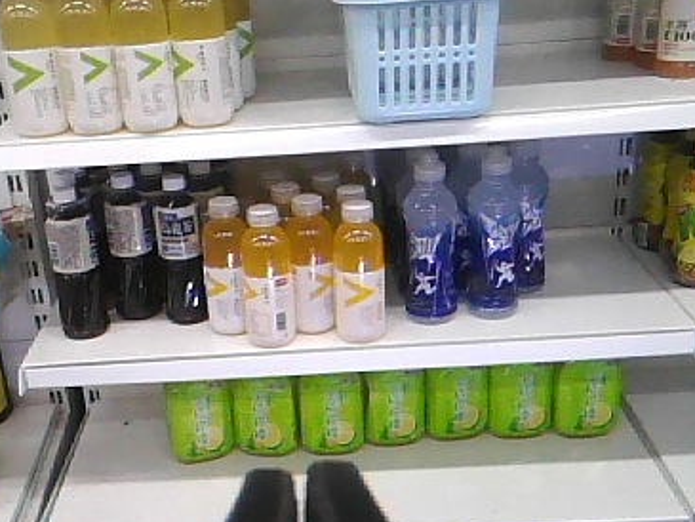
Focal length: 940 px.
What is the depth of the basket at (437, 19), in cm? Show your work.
Real span: about 17.1 cm
Endpoints: (343, 25), (499, 16)
Span in the image = sqrt((499 - 343)^2 + (25 - 16)^2) = 156 px
Depth = focal length * real span / span in the image = 940 * 17.1 / 156 = 103.0 cm
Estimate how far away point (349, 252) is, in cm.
119.5
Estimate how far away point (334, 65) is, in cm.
142.3
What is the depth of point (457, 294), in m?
1.293
